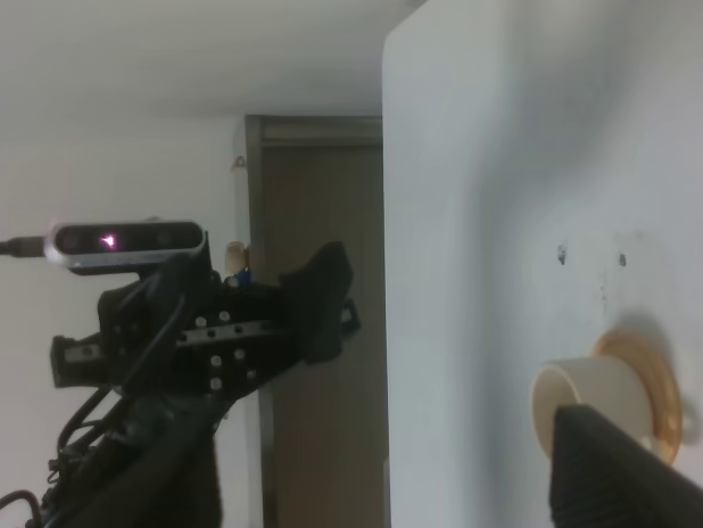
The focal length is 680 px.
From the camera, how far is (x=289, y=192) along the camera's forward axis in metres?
1.163

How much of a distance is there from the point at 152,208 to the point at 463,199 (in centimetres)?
76.1

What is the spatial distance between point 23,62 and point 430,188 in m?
0.521

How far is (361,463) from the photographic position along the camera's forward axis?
3.882ft

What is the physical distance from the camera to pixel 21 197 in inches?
44.48

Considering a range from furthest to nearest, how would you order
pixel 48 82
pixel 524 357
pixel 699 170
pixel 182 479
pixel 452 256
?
pixel 48 82, pixel 452 256, pixel 524 357, pixel 699 170, pixel 182 479

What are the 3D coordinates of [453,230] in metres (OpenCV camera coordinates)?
(0.087, -0.029, 0.583)

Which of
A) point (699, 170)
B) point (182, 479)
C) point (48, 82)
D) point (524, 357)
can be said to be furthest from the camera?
point (48, 82)

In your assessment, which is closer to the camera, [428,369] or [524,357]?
[524,357]

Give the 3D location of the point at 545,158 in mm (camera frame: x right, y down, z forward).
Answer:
(119, -65, 423)

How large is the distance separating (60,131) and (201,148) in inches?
8.82

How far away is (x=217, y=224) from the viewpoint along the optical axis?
3.970 feet

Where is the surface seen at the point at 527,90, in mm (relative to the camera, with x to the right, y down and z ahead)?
(113, -112, 445)

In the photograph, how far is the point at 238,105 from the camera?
104.9 cm

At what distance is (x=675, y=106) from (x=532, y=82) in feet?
0.462

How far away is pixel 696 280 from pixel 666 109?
0.259 feet

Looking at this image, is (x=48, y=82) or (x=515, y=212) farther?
(x=48, y=82)

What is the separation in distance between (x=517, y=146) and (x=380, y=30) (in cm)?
37.1

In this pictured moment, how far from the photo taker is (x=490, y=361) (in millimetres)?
513

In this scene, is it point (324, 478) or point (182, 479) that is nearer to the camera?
point (182, 479)

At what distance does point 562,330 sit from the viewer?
0.408m

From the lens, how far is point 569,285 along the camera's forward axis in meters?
0.400

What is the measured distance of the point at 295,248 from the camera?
46.00 inches
